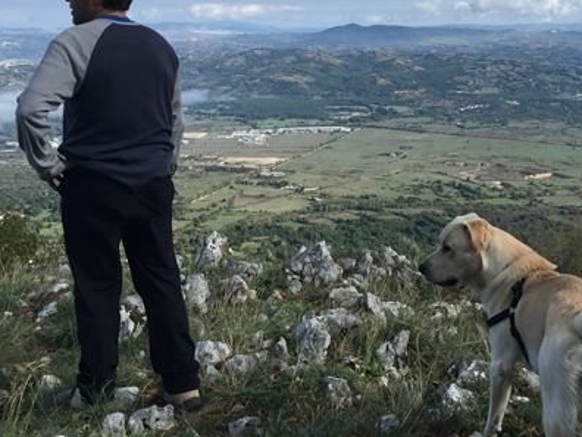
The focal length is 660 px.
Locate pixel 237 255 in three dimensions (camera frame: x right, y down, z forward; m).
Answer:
(-0.69, 0.48, 9.03)

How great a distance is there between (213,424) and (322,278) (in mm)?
3096

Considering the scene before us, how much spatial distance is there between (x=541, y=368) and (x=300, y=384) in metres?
1.79

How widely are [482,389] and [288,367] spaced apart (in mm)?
1377

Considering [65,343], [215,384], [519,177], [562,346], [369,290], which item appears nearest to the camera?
[562,346]

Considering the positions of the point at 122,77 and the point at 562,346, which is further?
the point at 122,77

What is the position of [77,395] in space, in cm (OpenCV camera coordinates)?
(-135, 112, 455)

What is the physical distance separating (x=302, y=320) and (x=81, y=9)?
3.01 m

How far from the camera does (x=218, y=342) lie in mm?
5444

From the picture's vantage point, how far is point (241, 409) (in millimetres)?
4476

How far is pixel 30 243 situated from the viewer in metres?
10.3

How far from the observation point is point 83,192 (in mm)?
4154

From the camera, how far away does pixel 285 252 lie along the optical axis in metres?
8.95

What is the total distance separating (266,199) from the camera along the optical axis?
1969 inches

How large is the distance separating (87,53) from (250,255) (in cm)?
555

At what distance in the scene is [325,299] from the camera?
22.3 feet

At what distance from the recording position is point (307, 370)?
4.71 m

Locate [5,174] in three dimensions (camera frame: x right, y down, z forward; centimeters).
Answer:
(-2681, -433, 6638)

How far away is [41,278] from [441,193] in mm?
46014

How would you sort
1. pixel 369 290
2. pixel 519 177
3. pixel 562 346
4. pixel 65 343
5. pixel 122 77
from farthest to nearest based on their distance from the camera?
1. pixel 519 177
2. pixel 369 290
3. pixel 65 343
4. pixel 122 77
5. pixel 562 346

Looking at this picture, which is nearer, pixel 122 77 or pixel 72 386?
pixel 122 77

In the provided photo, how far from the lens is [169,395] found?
456 centimetres

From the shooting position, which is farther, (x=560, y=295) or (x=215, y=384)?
(x=215, y=384)
